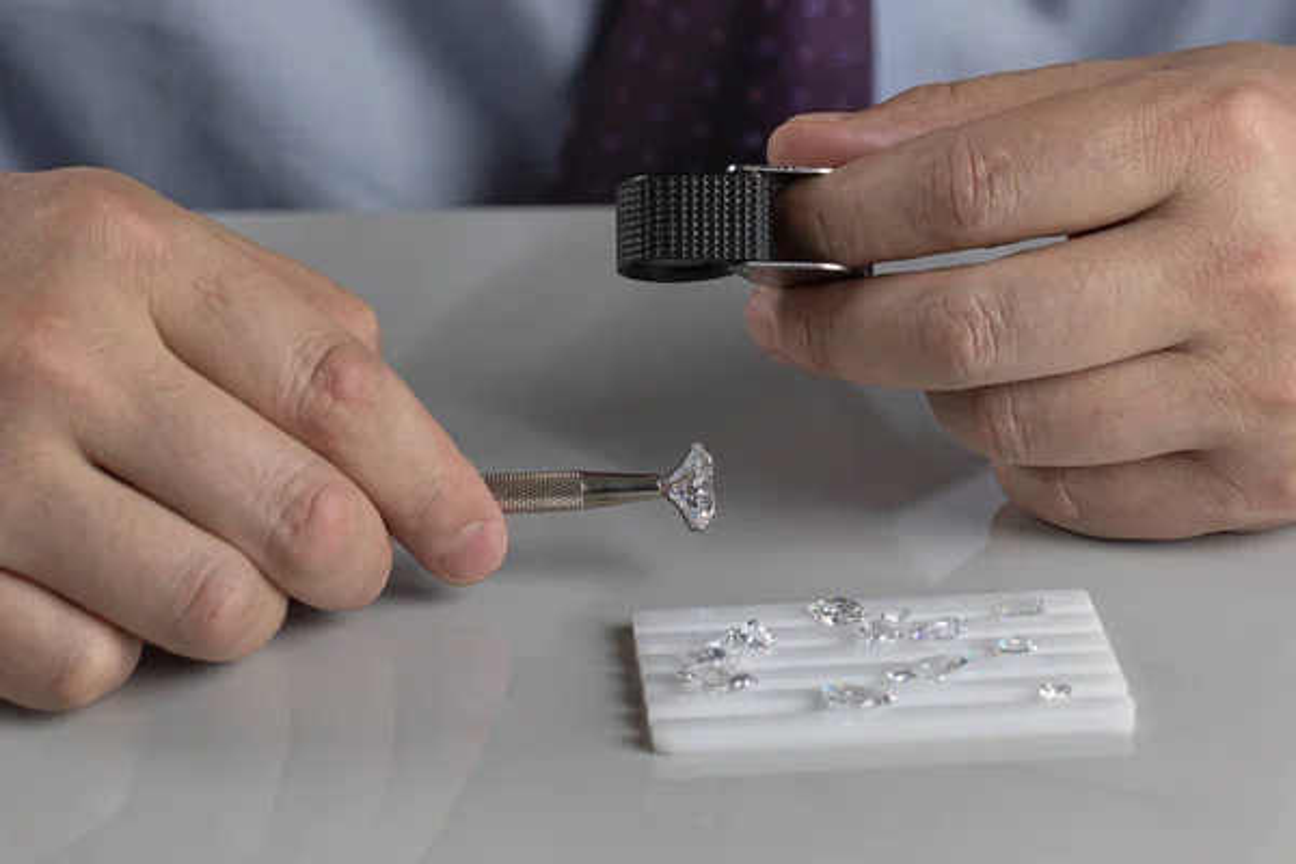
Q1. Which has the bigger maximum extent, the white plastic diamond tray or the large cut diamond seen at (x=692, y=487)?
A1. Probably the white plastic diamond tray.

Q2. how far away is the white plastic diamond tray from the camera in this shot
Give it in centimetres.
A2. Its depth is about 40.9 centimetres.

